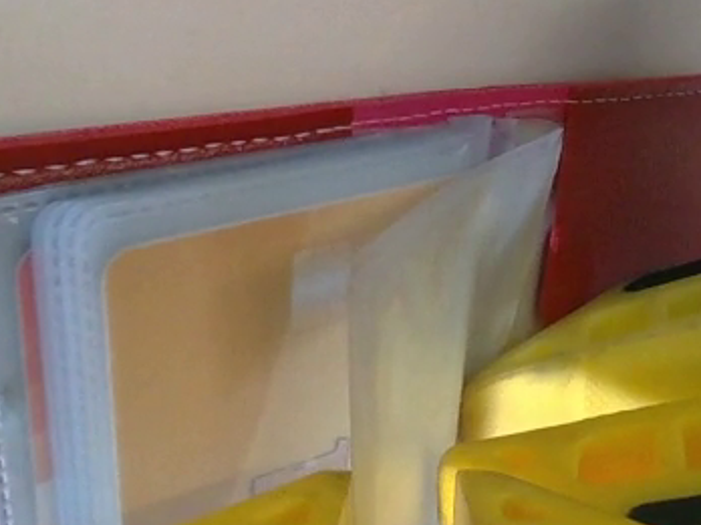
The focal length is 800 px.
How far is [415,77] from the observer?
107 millimetres

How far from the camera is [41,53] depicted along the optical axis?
0.255 ft

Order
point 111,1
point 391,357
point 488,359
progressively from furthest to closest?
point 488,359 → point 391,357 → point 111,1

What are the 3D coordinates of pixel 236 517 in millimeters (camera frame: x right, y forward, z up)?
(-11, 80, -25)

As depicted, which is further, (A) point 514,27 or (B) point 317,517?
(A) point 514,27

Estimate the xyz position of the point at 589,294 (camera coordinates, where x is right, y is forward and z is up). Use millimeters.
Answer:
(44, 144, -6)

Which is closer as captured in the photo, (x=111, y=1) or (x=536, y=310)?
(x=111, y=1)

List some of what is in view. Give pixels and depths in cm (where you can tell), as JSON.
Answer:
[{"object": "orange card", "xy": [198, 338], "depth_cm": 8.9}, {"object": "clear sleeve", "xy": [422, 318]}]

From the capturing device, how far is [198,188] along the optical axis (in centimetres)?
8.3

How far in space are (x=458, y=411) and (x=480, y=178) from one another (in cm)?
3.8

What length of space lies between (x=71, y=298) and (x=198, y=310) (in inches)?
0.55

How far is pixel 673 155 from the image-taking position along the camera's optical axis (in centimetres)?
14.5

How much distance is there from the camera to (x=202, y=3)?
0.280 ft

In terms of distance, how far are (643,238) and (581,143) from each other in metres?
0.03

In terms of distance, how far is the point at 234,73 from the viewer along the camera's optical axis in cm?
9.1

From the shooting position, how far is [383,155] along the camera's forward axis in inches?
3.85

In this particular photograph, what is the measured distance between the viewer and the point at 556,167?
12.4 cm

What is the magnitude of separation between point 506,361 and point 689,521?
0.05 metres
